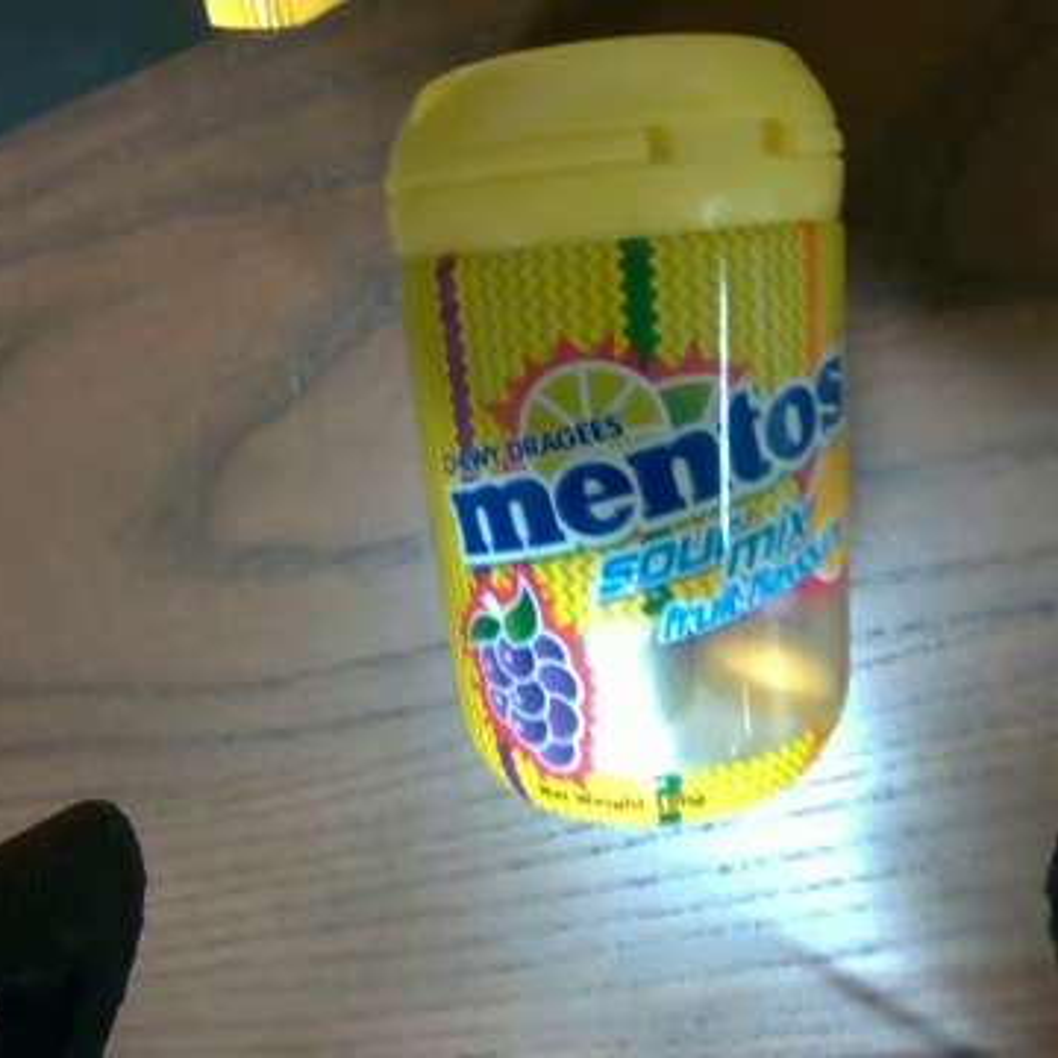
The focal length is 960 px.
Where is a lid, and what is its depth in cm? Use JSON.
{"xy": [627, 136], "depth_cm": 9.9}
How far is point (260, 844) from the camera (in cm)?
20.5
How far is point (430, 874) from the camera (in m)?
0.198
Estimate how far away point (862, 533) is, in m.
0.159
